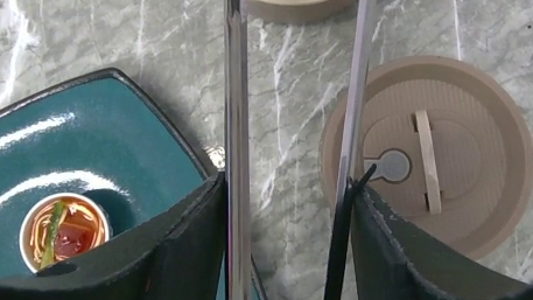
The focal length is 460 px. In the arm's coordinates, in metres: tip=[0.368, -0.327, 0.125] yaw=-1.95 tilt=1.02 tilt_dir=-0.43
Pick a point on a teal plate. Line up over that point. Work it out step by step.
Teal plate: pixel (92, 137)
Going straight down, the gripper lands at: (282, 190)
Offset right in the image ≈ -0.100 m
Offset up in the image ≈ 0.026 m
Image right, in the arm's axes = (cos(yaw), sin(yaw)) = (cos(-1.95), sin(-1.95)) = (-0.370, -0.929)
Image up, in the arm's axes = (-sin(yaw), cos(yaw)) = (0.929, -0.370)
Move = offset right × image right + offset up × image up = -0.100 × (-0.370, -0.929) + 0.026 × (0.929, -0.370) = (0.061, 0.083) m
Target = tip + move = (0.368, -0.327) + (0.061, 0.083) = (0.429, -0.244) m
Distance to move = √(0.061² + 0.083²) = 0.103 m
Lined up to begin with (within 0.02 m)? 0.103 ≥ 0.02, so no
